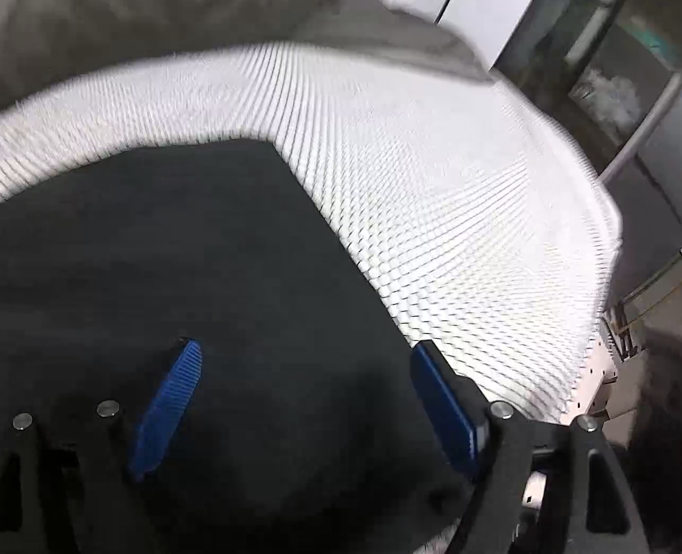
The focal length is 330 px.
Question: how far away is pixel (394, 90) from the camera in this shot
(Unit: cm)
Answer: Pixel (394, 90) sits about 45.9 centimeters away.

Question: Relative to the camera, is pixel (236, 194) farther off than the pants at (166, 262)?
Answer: yes

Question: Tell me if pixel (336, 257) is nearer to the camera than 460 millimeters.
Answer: yes

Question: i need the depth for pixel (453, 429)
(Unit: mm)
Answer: Around 82 millimeters.

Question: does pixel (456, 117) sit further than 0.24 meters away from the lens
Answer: yes

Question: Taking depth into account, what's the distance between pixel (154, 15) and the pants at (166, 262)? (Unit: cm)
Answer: Best guess: 32.7 centimeters.

